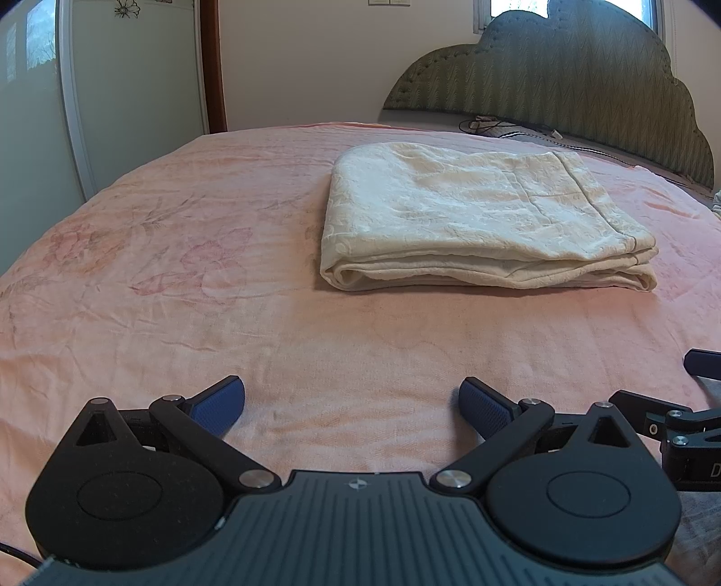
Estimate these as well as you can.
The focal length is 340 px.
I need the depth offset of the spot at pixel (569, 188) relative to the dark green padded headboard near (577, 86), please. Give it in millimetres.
About -787 millimeters.

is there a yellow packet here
No.

